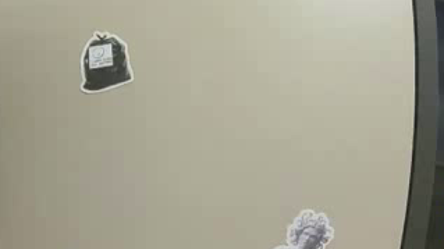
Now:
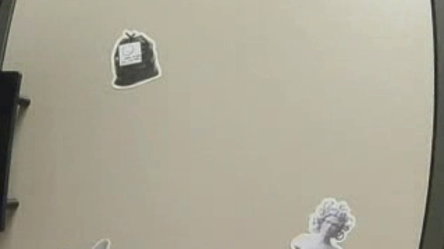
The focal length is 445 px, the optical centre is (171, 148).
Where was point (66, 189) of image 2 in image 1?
[39, 196]
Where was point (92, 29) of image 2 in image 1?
[61, 30]
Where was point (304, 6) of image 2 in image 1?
[282, 10]
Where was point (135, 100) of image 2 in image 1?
[106, 105]
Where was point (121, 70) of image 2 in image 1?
[91, 73]
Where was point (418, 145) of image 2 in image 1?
[397, 154]
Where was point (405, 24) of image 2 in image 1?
[386, 29]
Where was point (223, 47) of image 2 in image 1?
[199, 53]
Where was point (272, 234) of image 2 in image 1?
[248, 245]
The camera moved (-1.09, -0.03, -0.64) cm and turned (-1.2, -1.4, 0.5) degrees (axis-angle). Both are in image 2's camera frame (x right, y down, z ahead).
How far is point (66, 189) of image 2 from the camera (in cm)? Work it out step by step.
Same point in image 1: (39, 196)
Lens distortion: too large to triangulate
Estimated depth ≈ 33.8 cm
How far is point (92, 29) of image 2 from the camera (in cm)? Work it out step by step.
Same point in image 1: (61, 30)
Lens distortion: too large to triangulate
Estimated depth ≈ 34.1 cm
